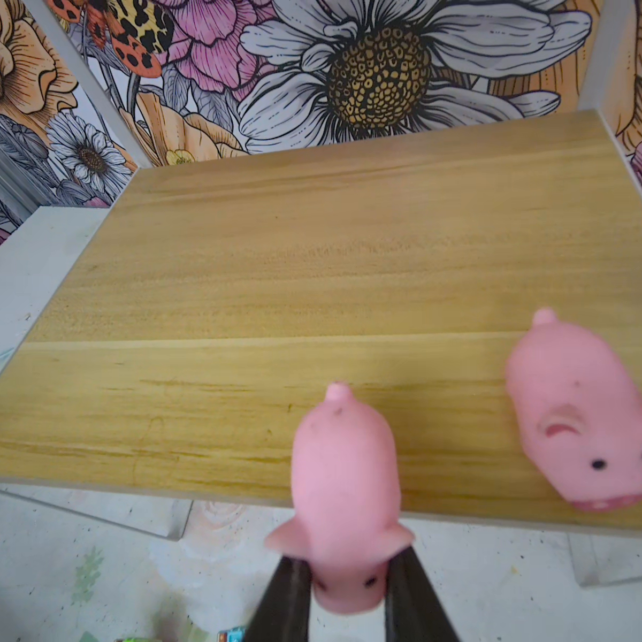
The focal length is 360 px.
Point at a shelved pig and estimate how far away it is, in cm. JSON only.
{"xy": [577, 416], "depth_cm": 8.6}
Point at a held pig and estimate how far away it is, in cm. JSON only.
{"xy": [344, 472], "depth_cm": 8.5}
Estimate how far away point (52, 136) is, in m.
0.519
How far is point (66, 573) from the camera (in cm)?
27.7
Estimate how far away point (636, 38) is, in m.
0.269
